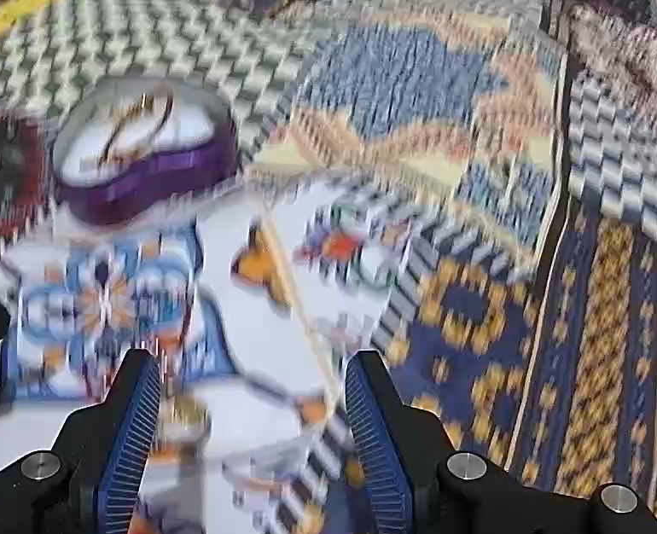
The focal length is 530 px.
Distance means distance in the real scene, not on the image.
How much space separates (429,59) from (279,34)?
0.113m

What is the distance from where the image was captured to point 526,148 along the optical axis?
27.3 centimetres

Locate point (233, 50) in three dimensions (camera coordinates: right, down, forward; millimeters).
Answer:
(-63, -150, 340)

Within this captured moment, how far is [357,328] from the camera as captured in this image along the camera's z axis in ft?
0.657

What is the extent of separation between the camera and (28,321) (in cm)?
18.0

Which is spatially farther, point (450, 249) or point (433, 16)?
point (433, 16)

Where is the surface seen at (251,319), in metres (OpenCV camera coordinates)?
(-0.029, 0.020, 0.198)

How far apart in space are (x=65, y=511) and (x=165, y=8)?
0.413 metres

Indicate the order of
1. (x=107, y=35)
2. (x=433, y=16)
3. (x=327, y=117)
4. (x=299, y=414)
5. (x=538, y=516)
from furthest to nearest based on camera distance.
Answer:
1. (x=433, y=16)
2. (x=107, y=35)
3. (x=327, y=117)
4. (x=299, y=414)
5. (x=538, y=516)

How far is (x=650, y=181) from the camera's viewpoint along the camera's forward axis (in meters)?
0.297

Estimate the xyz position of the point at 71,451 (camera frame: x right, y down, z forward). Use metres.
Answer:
(-0.043, 0.032, 0.079)

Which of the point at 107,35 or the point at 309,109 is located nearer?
the point at 309,109

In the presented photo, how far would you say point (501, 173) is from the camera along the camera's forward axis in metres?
0.259

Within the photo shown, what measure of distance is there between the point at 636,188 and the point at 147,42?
1.155ft

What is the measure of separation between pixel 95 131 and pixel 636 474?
1.050 feet

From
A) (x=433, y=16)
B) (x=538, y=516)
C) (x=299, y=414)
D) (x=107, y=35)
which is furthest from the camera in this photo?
(x=433, y=16)

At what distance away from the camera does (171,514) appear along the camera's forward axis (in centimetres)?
14.2

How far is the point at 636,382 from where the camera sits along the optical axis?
0.701 ft

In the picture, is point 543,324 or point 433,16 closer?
point 543,324

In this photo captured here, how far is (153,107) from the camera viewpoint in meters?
0.282

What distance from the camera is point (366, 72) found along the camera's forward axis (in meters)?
0.328

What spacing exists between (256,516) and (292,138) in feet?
0.698

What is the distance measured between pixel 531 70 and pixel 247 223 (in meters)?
0.241
